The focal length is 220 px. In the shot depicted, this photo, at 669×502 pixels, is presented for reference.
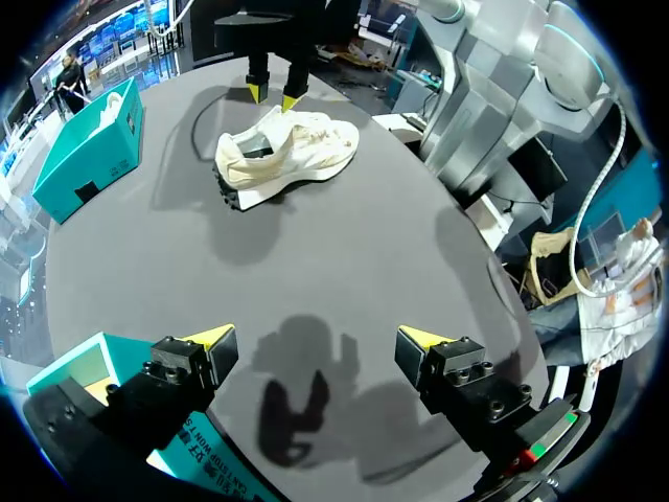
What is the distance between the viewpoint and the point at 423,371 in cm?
7.6

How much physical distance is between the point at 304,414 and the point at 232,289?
0.650 ft

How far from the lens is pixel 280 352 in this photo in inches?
10.31

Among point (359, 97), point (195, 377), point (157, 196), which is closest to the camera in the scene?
point (195, 377)

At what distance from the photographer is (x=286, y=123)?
0.936 ft

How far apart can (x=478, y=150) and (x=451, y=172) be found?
0.151 m

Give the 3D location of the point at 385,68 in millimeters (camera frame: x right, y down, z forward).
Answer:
(890, -2810, 2474)

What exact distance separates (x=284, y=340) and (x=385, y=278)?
6.88 inches

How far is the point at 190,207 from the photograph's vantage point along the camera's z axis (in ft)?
1.064

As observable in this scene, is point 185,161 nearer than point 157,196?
No

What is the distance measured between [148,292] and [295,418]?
0.280 m

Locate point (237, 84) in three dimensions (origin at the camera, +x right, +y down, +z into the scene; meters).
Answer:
(-0.297, -0.550, 0.534)

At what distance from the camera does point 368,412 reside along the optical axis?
24.2 centimetres

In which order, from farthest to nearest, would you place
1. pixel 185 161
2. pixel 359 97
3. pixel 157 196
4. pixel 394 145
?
1. pixel 359 97
2. pixel 394 145
3. pixel 185 161
4. pixel 157 196

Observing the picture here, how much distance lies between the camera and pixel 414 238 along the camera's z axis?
14.78 inches

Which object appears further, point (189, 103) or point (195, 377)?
point (189, 103)

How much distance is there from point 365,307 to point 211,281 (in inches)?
8.81

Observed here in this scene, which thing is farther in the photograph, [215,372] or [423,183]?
[423,183]

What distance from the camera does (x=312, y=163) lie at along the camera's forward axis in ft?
1.132

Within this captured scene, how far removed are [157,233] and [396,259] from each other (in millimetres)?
407

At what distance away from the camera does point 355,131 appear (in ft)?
1.302

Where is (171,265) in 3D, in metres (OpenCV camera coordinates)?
(-0.239, 0.023, 0.279)

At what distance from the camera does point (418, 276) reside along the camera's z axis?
0.345 m
